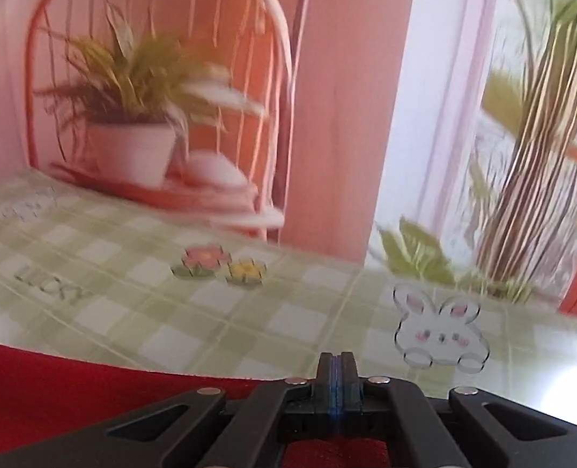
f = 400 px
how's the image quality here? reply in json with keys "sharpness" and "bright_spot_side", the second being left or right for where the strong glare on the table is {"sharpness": "soft", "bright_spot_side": "right"}
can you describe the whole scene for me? a dark gripper reaches in from the bottom of the view, with something red like cloth around it, over a pale green checked surface with cartoon and flower prints. behind it there's a plant in a pale pot on a pinkish rack, a pink curtain or panel, and more leaves and stems by a bright area on the right.
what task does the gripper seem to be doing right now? maybe handling red cloth, hard to tell
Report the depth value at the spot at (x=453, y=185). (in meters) 0.413m
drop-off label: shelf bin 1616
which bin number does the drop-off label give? bin 1616
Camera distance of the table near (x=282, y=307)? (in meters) 0.279m
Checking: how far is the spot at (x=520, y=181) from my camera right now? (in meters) 0.388m
